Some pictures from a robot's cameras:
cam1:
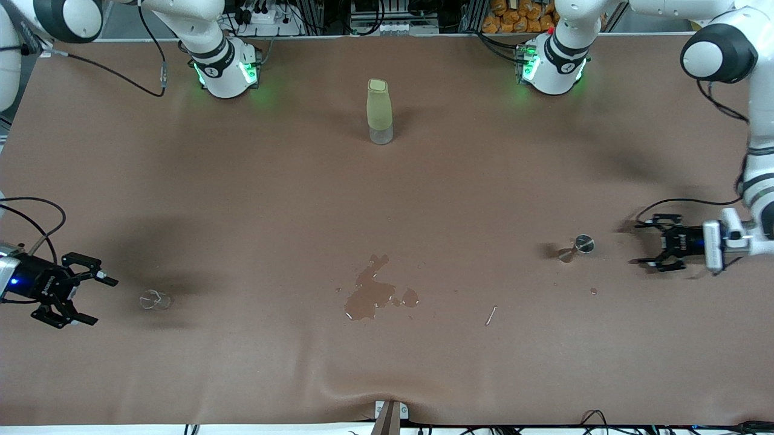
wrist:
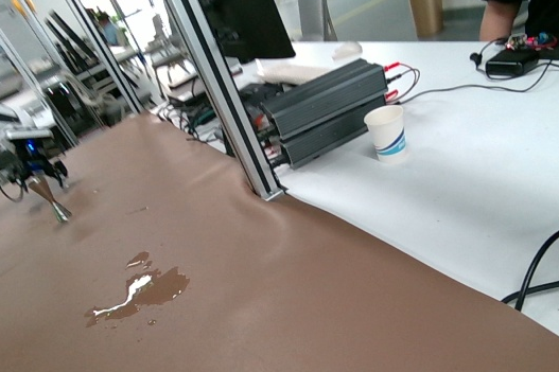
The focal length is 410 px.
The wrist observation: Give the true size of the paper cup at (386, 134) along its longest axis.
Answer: I'd say 10 cm.
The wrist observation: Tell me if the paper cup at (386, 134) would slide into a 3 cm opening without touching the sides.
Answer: nope
